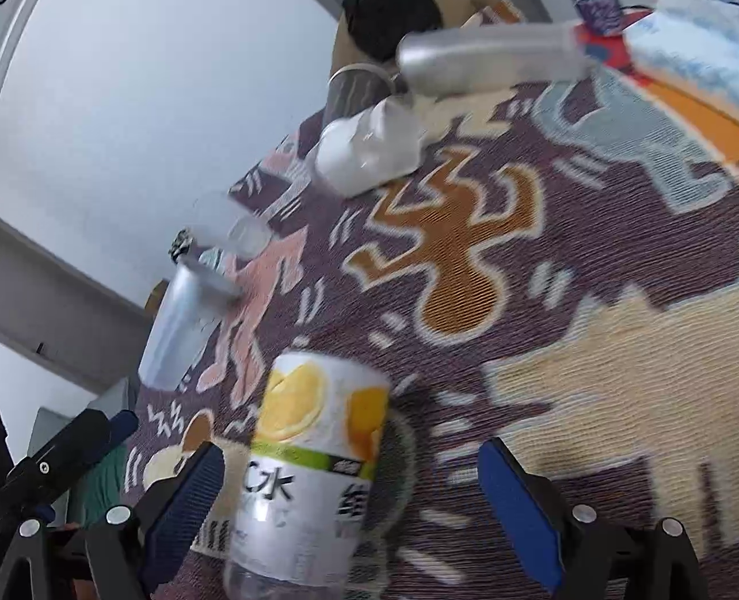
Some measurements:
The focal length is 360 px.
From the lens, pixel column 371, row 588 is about 14 centimeters away.
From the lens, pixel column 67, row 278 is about 199 centimeters away.
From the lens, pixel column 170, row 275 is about 242 centimeters away.
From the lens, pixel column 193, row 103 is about 148 centimeters away.
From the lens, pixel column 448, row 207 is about 26 centimeters away.
